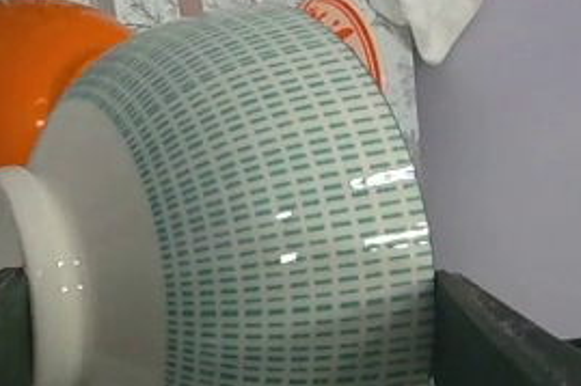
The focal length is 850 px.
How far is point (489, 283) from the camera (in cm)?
77.3
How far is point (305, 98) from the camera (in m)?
0.144
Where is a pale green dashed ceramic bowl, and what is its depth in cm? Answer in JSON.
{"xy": [214, 223], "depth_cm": 13.7}
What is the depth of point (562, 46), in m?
0.721
